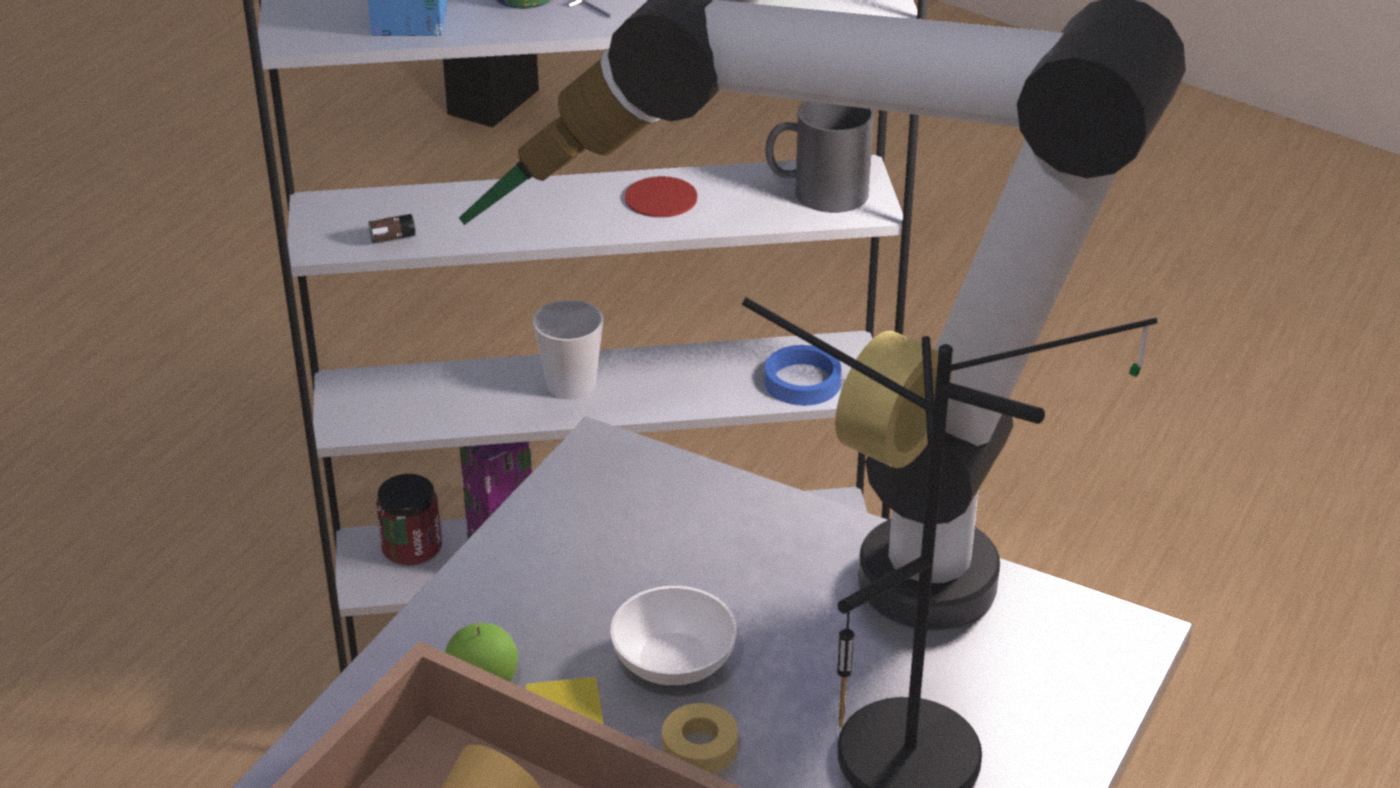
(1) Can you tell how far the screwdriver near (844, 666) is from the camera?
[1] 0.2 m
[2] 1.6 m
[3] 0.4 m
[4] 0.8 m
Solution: [2] 1.6 m
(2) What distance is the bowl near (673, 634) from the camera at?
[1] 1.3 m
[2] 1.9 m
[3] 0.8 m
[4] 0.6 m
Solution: [2] 1.9 m
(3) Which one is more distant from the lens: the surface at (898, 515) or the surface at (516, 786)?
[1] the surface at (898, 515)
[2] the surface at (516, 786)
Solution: [1] the surface at (898, 515)
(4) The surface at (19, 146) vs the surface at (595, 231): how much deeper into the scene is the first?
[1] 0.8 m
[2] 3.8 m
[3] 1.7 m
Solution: [3] 1.7 m
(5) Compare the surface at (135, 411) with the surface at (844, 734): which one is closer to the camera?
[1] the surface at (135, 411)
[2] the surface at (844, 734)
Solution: [2] the surface at (844, 734)
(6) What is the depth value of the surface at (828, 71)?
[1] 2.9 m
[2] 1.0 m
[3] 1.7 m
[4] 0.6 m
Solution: [3] 1.7 m
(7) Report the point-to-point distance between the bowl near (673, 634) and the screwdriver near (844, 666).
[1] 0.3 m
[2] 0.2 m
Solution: [1] 0.3 m
